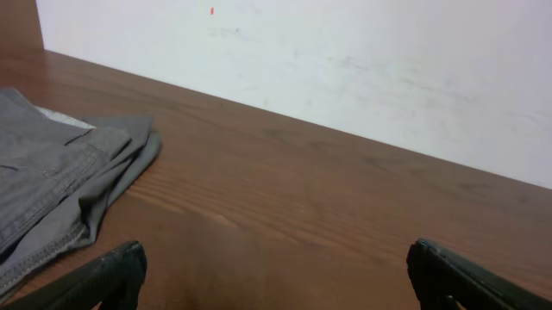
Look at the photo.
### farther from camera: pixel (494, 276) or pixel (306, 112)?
pixel (306, 112)

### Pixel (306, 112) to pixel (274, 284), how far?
about 399 mm

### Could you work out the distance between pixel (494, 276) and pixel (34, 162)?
about 368 mm

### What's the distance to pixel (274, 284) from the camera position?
about 269 mm

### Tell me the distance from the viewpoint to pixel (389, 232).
about 375 mm

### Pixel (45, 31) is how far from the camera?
about 570 mm

